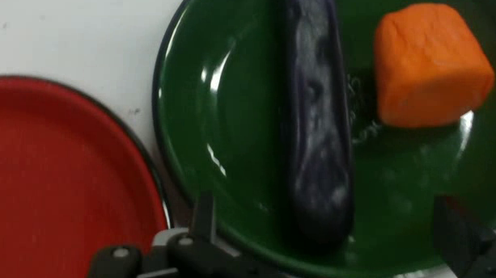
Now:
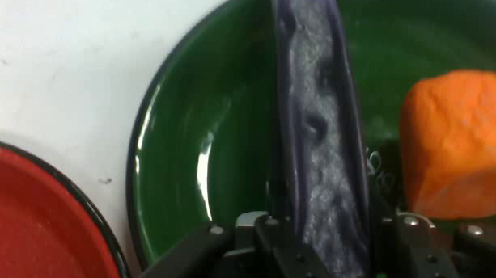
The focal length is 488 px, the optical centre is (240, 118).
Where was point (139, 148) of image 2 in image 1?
[161, 80]
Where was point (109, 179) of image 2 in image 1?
[138, 109]
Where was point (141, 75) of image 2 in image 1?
[158, 24]
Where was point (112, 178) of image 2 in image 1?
[139, 108]
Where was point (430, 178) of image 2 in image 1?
[392, 90]
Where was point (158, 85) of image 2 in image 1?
[175, 28]
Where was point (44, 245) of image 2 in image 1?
[89, 161]
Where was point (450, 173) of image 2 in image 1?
[406, 84]
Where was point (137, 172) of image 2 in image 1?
[160, 99]
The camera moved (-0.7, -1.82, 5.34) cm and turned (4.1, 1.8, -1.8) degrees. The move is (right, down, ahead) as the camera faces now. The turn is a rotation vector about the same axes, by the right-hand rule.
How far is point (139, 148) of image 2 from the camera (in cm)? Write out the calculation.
Match in image 1: (161, 80)
Lens distortion: small
Without the rotation = (161, 80) rotated by (-4.1, -1.8, 1.8) degrees = (146, 112)
Parallax in y = 112 - 148 = -36 px
Pixels from centre = 112 - 118 = -6 px
Depth = (focal length · move down - pixels from centre · move ahead) / parallax = (488 · (-1.82) - (-6) · 5.34) / (-36) = (-888.16 - (-32.04)) / (-36) = -856.12 / (-36) = 23.8 cm
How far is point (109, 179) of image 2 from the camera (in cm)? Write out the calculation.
Match in image 1: (138, 109)
Lens distortion: small
Without the rotation = (138, 109) rotated by (-4.1, -1.8, 1.8) degrees = (122, 141)
Parallax in y = 141 - 179 = -38 px
Pixels from centre = 141 - 118 = 23 px
Depth = (focal length · move down - pixels from centre · move ahead) / parallax = (488 · (-1.82) - 23 · 5.34) / (-38) = (-888.16 - 122.82) / (-38) = -1010.98 / (-38) = 26.6 cm
